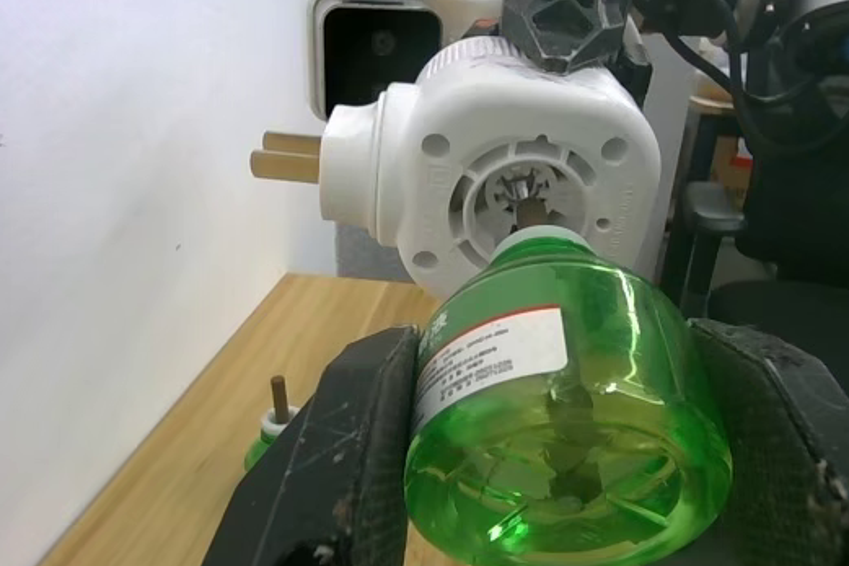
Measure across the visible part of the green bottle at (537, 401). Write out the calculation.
Physical size ~ 3.8 cm
Edge pixels: (418, 388), (719, 423)
Size in pixels = sqrt((719 - 418)**2 + (423 - 388)**2) = 303 px
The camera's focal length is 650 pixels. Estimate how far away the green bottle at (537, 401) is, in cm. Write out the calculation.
Distance = focal length * physical size / size in pixels = 650 * 3.8 / 303 = 8.2 cm
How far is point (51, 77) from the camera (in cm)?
30.3
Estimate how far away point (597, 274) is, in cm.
8.6
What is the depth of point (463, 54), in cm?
13.8
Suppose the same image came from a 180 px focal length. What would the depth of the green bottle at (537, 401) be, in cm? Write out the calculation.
Distance = focal length * physical size / size in pixels = 180 * 3.8 / 303 = 2.3 cm
